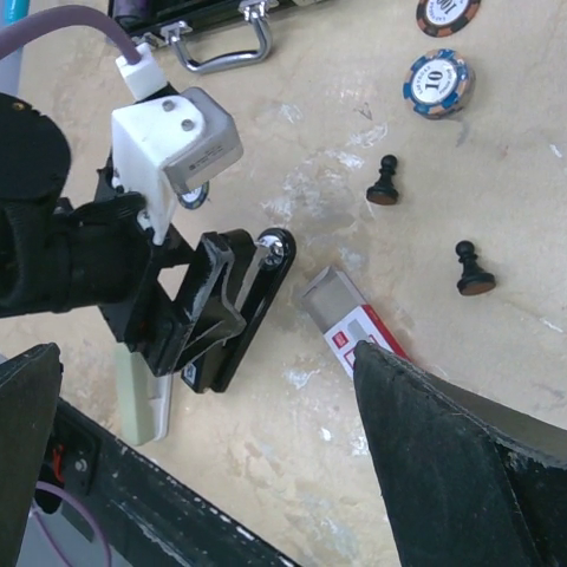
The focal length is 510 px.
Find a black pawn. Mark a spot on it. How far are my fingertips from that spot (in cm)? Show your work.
Where the fingertips would meet: at (201, 381), depth ≈ 14.8 cm
Black pawn: at (478, 282), depth ≈ 29.9 cm
Forward = object depth - fingertip depth = 29.9 - 14.8 = 15.1 cm
Right of the fingertips ≈ 16.1 cm
Down from the fingertips ≈ -3.1 cm
Total distance = √(forward² + right² + down²) = √(15.1² + 16.1² + (-3.1)²) = 22.3 cm
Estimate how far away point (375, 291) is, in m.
0.361
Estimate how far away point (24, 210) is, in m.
0.200
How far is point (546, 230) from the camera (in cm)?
29.1
